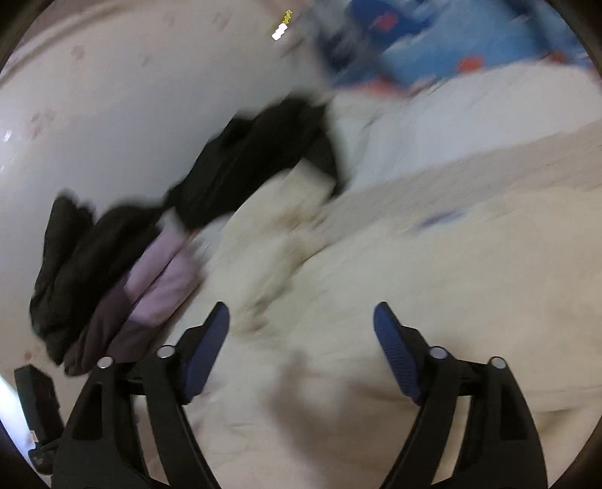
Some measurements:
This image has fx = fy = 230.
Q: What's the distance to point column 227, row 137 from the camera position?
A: Roughly 61.3 cm.
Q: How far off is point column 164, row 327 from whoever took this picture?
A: 35.5 cm from the camera.
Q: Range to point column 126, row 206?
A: 34.6 cm.
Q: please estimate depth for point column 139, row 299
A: I'd estimate 31.4 cm.
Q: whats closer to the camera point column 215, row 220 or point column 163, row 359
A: Point column 163, row 359 is nearer the lens.
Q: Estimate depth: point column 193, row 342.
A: Its depth is about 8.1 cm.
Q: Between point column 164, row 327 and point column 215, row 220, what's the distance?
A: I get 32.4 cm.
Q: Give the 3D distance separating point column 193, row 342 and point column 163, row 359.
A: Just about 1.6 cm.
